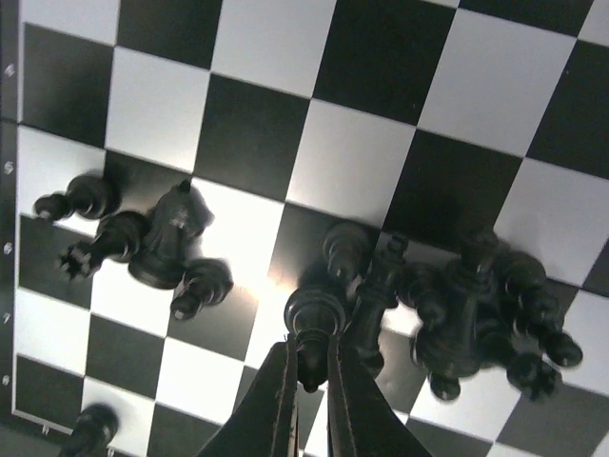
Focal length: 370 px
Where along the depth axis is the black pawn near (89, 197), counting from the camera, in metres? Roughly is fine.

Around 0.12m.

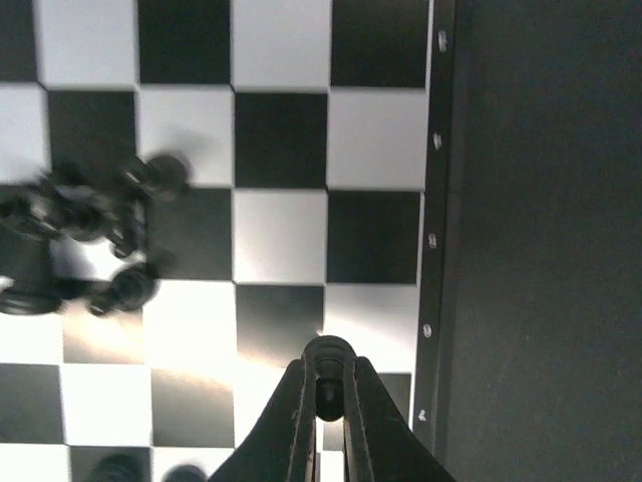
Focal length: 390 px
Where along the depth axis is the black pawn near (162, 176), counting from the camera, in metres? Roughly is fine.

Around 0.12m.

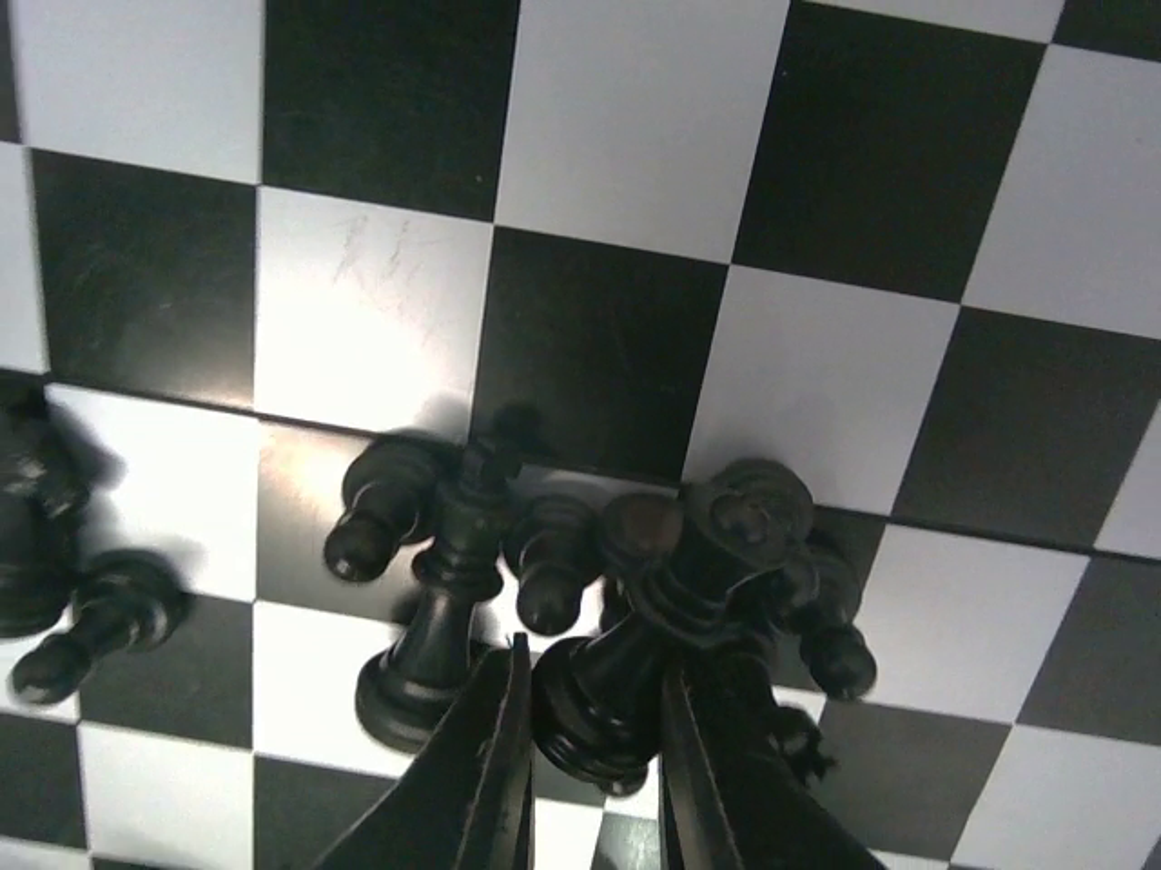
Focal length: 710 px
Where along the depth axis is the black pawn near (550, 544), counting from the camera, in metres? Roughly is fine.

Around 0.10m.

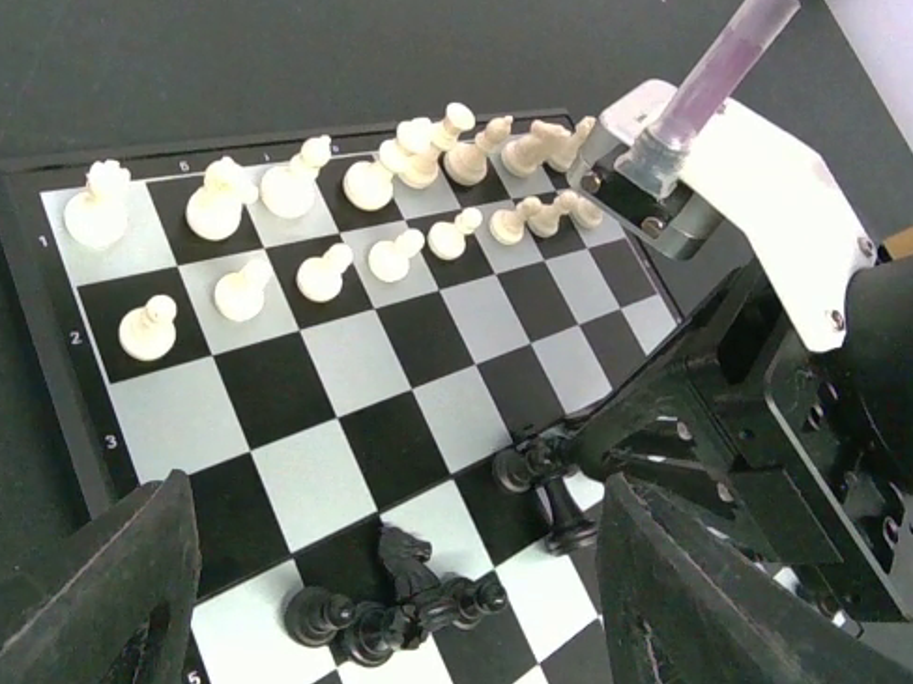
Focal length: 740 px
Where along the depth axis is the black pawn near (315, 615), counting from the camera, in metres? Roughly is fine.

Around 0.20m.

